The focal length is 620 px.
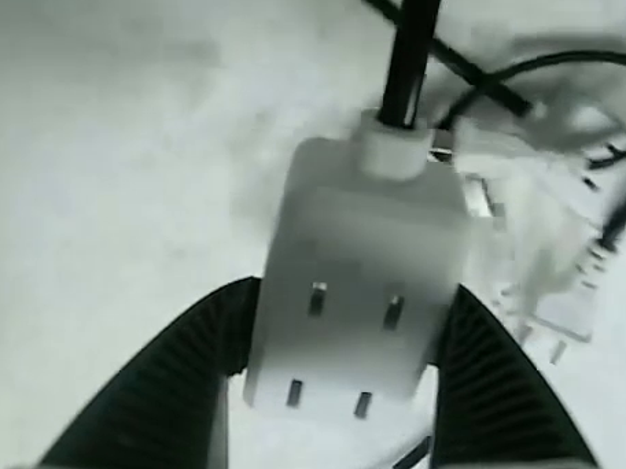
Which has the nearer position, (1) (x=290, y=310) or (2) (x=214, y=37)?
(1) (x=290, y=310)

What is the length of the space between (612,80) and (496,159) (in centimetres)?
5.9

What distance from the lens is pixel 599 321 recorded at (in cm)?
23.6

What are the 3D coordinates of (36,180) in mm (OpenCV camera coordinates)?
(-79, -16, 183)

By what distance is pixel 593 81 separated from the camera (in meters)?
0.20

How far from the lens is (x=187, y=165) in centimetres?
18.8

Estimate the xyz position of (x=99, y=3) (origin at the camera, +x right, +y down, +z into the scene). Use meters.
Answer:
(-0.057, -0.062, 0.169)

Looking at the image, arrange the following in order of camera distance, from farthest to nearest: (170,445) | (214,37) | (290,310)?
1. (214,37)
2. (290,310)
3. (170,445)

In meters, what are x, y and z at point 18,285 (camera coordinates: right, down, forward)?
(-0.088, 0.015, 0.193)

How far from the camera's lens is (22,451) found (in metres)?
0.21

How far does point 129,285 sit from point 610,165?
6.16 inches

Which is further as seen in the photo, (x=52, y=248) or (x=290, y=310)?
(x=52, y=248)

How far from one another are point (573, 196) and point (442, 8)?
0.07 metres

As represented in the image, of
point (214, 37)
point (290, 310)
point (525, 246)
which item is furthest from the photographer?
point (525, 246)

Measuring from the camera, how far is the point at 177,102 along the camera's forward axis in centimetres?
18.1

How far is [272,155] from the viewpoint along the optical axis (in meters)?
0.19

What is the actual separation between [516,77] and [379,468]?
15.5 centimetres

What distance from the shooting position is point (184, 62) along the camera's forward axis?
0.18 metres

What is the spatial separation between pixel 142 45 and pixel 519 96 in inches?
4.55

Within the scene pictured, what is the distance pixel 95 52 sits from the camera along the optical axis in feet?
0.57

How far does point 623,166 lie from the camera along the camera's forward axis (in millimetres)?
193
